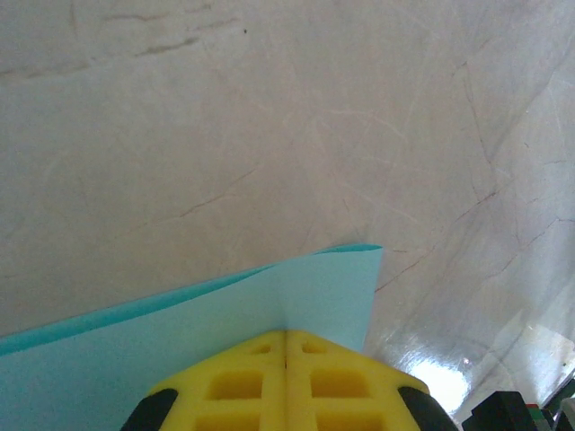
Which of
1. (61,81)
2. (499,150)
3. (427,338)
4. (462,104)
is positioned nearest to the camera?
(61,81)

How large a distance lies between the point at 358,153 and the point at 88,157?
0.058 m

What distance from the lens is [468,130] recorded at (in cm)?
10.8

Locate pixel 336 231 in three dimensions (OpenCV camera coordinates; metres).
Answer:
(0.014, 0.004, 0.091)

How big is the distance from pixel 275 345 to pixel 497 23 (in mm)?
105

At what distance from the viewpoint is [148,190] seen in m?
0.060

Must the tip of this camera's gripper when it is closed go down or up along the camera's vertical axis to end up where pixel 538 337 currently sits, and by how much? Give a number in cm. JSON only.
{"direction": "down", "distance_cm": 5.2}

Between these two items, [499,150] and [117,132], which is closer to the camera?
[117,132]

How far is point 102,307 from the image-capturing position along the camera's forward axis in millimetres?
63

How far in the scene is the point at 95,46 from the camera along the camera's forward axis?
0.049m

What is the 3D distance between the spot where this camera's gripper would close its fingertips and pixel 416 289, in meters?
0.058

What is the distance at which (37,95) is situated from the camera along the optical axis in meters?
0.047

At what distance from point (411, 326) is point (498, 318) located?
0.284 feet

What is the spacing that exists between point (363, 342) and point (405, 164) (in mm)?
60

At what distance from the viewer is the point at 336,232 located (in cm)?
9.1

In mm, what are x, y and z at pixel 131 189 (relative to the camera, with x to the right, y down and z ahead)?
(-25, -4, 59)

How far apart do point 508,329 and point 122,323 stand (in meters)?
0.218

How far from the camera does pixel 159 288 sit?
0.068 metres

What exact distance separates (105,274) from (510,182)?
14.5cm

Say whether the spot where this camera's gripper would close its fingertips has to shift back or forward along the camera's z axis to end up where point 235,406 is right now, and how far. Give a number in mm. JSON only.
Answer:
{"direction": "back", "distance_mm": 34}

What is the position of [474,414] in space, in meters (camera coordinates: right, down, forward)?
(0.079, 0.082, 0.144)

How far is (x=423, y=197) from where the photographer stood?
0.108m

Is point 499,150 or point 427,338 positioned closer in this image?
point 499,150

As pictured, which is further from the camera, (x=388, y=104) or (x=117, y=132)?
(x=388, y=104)

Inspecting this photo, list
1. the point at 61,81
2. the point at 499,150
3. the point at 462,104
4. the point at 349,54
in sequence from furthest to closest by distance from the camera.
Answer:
the point at 499,150 → the point at 462,104 → the point at 349,54 → the point at 61,81

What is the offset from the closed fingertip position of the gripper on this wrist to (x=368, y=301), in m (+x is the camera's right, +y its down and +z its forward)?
(0.026, -0.009, 0.017)

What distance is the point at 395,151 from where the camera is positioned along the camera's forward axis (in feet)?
0.304
